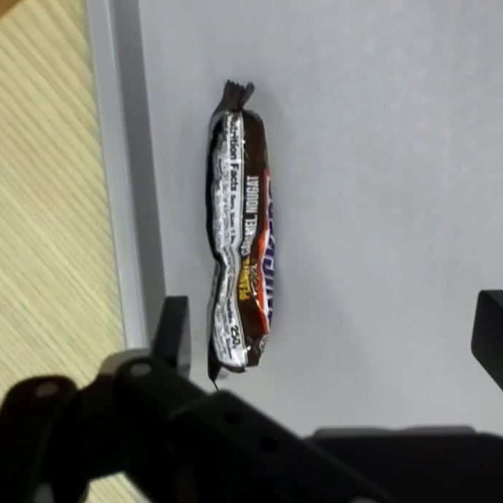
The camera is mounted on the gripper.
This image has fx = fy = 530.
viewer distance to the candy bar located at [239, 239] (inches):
9.2
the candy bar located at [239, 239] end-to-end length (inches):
5.1
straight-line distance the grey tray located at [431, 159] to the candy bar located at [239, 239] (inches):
4.0
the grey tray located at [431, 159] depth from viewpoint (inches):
9.9
